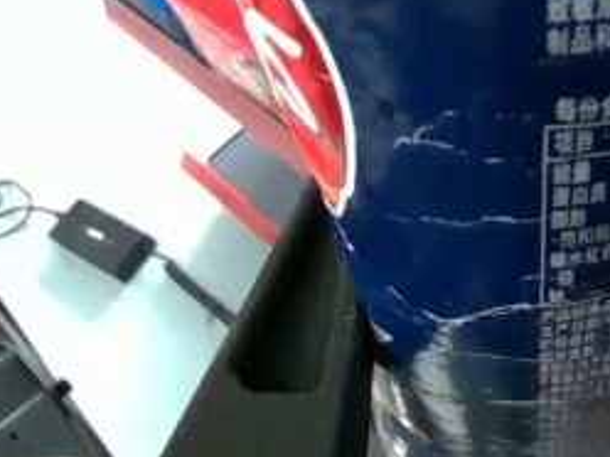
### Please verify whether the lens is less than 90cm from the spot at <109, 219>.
no

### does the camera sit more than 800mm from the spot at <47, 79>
yes

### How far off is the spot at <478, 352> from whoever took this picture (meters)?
roughly 0.085m

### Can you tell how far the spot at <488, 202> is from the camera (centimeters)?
roughly 6.7cm

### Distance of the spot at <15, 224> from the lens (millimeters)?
roughly 1640mm

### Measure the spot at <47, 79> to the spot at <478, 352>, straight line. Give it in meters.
roughly 1.824m

